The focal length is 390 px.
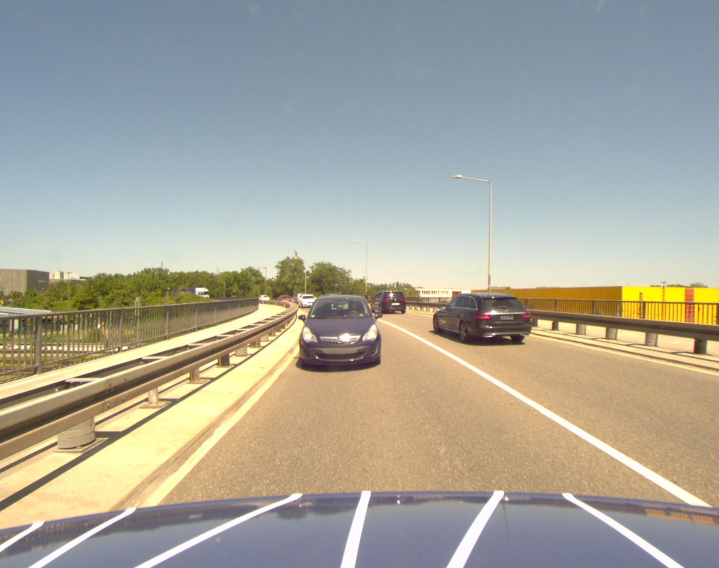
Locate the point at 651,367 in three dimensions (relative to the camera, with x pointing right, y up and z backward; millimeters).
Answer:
(5822, -1654, -7625)

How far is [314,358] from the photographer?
7475 millimetres

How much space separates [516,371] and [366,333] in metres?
3.08

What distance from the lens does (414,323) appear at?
19.1 meters

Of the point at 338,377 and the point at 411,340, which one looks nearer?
the point at 338,377

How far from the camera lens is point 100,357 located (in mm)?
8104

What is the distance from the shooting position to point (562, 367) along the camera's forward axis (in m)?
7.77

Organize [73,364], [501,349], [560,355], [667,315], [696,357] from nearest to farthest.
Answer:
[73,364] < [696,357] < [560,355] < [501,349] < [667,315]

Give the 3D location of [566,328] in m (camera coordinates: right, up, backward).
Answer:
(7.77, -1.67, -14.50)

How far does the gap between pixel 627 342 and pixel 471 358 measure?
4864mm

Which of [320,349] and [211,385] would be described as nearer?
[211,385]

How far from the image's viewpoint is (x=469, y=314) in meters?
10.6

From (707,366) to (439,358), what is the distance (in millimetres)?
5031

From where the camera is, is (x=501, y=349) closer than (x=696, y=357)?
No

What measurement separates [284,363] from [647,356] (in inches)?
320

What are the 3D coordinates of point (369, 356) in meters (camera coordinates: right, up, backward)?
(0.21, -1.48, -8.00)

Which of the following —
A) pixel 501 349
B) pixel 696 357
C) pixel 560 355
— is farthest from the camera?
pixel 501 349

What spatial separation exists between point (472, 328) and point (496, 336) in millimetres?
919

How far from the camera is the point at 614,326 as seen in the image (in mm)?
10001

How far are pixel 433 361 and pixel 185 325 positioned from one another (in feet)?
26.8

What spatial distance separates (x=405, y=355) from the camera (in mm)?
9898

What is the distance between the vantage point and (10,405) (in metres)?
5.27

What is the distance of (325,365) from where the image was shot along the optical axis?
736 cm
